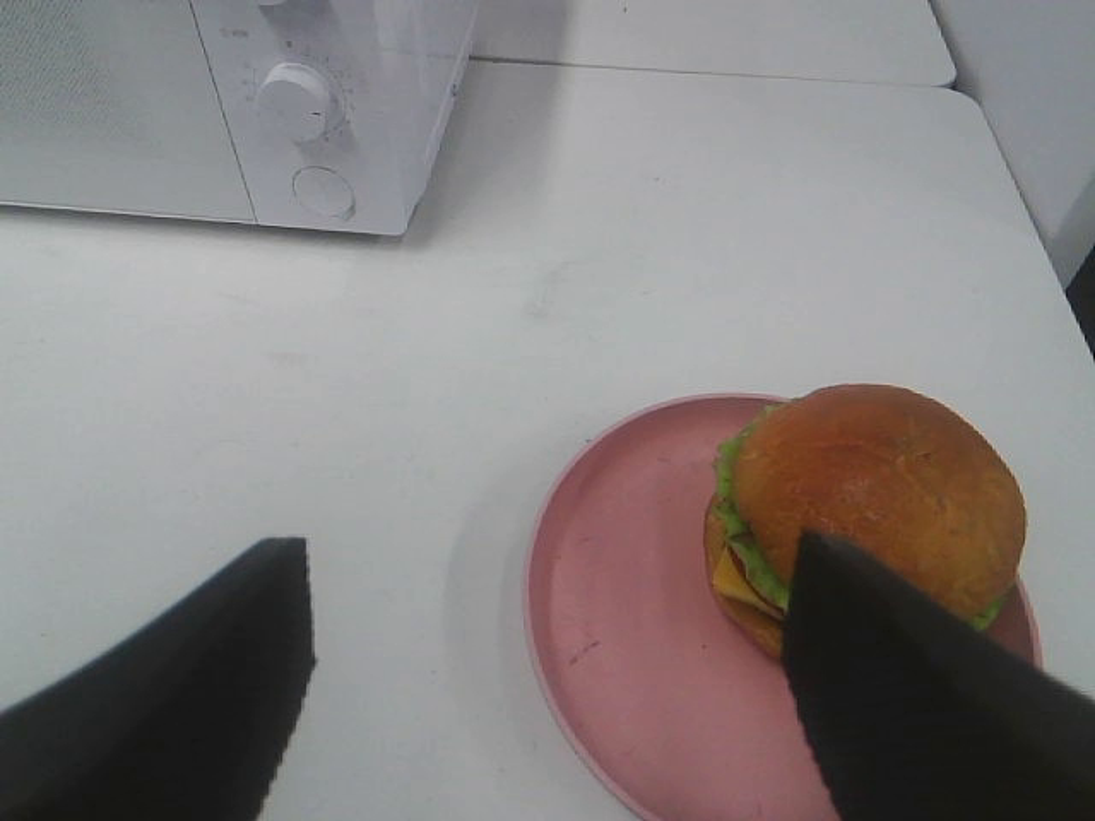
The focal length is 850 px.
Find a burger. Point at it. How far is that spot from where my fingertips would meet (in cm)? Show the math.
Where the fingertips would meet: at (549, 598), depth ≈ 12.0 cm
Burger: at (873, 466), depth ≈ 30.2 cm
Forward = object depth − fingertip depth = 30.2 − 12.0 = 18.2 cm
Right of the fingertips ≈ 11.4 cm
Down from the fingertips ≈ 0.0 cm
Total distance = √(forward² + right² + down²) = √(18.2² + 11.4² + 0.0²) = 21.5 cm
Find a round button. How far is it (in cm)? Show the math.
Pixel: (320, 189)
Opposite edges: (294, 177), (353, 206)
Size in pixels = √((353 − 294)² + (206 − 177)²) = 66 px
Actual size ≈ 3.7 cm
Distance from the camera = focal length × actual size ÷ size in pixels = 850 × 3.7 ÷ 66 = 47.7 cm
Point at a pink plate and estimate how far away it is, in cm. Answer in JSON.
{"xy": [668, 702], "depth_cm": 35.1}
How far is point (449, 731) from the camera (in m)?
0.347
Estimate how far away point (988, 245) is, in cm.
55.5
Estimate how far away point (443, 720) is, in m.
0.350
